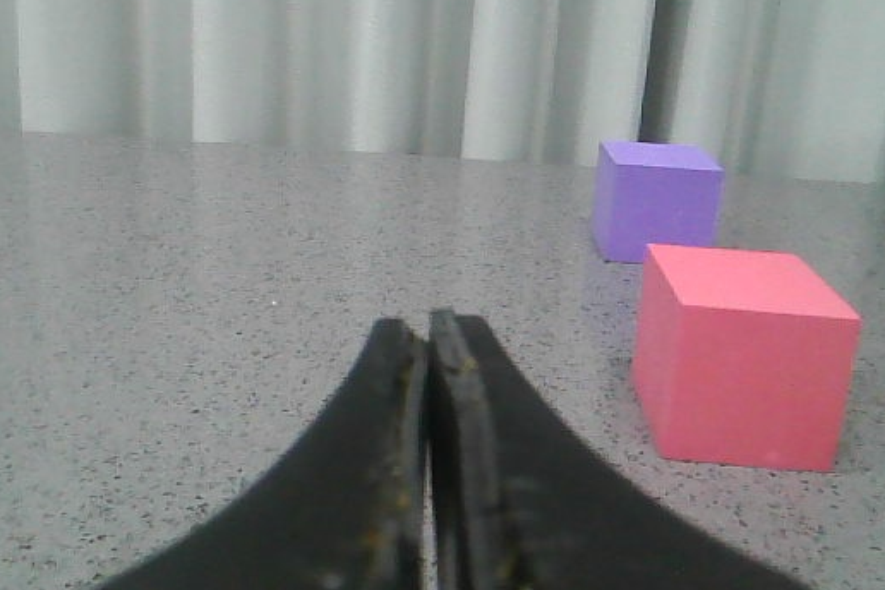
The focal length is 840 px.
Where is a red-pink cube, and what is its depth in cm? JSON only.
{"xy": [745, 338], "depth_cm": 28.7}
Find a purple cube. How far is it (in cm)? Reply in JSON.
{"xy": [657, 192], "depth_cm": 47.7}
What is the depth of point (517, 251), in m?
0.500
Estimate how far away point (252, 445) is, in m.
0.296
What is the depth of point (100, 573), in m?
0.234
